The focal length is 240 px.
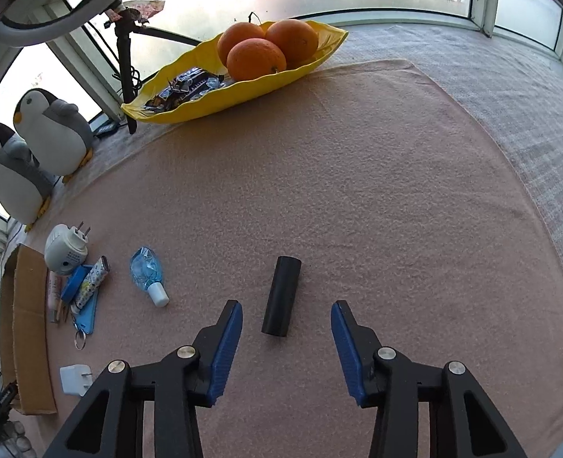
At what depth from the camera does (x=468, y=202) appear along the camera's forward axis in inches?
6.15

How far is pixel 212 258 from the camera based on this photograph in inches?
7.40

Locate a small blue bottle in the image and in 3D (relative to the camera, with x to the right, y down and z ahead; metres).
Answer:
(147,275), at (-0.113, 0.038, 0.181)

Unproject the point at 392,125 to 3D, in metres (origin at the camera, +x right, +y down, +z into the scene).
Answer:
(0.106, -0.102, 0.204)

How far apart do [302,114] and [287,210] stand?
11.7cm

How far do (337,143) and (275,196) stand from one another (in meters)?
0.08

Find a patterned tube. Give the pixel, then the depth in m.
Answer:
(92,281), 0.194 m

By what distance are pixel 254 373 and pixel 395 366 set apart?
0.11 metres

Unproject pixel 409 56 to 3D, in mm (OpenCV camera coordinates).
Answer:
(190, -265, 262)

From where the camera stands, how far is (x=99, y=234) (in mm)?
242

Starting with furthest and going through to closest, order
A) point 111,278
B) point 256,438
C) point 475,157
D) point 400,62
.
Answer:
1. point 400,62
2. point 111,278
3. point 475,157
4. point 256,438

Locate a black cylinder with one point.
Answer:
(282, 297)

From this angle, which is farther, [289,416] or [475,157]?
[475,157]

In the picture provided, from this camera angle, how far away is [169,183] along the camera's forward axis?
23.9cm

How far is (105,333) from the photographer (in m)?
0.18

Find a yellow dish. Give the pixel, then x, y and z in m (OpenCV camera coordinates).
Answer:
[206, 104], at (-0.075, -0.126, 0.214)

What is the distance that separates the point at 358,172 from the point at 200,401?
187 millimetres

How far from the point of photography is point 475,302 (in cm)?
12.6

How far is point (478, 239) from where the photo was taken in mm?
142

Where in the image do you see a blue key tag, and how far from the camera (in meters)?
(88, 313), 0.194 meters

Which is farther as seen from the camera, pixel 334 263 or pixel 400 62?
pixel 400 62

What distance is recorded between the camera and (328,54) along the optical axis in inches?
8.97

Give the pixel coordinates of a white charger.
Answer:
[74, 380]
